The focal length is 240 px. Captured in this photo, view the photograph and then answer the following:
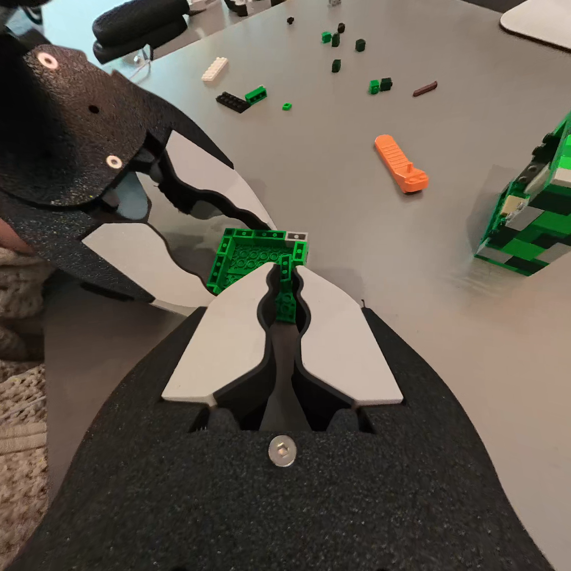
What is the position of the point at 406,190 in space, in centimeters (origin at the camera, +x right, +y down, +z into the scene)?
(9.5, -7.4, 18.8)

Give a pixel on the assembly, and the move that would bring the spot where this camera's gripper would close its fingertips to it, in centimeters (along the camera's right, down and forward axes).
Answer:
(247, 256), offset (-2.9, -1.2, 3.6)

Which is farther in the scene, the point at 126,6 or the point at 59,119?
the point at 126,6

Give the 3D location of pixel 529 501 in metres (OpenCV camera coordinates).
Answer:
(0.112, 0.099, 0.110)

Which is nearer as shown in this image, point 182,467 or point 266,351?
point 182,467

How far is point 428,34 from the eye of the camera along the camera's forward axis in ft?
0.939

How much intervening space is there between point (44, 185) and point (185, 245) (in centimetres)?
10.9

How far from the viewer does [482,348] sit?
0.457 ft

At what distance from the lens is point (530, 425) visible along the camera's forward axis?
0.122 meters

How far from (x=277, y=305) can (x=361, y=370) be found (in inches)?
3.74

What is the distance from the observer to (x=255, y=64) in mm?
319

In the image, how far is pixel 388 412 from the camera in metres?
0.060

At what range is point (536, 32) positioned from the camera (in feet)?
0.820

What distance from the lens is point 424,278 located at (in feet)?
0.532

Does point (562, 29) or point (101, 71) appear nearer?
point (101, 71)

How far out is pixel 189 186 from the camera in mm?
139

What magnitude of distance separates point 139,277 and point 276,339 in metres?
0.088

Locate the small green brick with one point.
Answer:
(284,262)

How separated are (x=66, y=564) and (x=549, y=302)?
222 millimetres
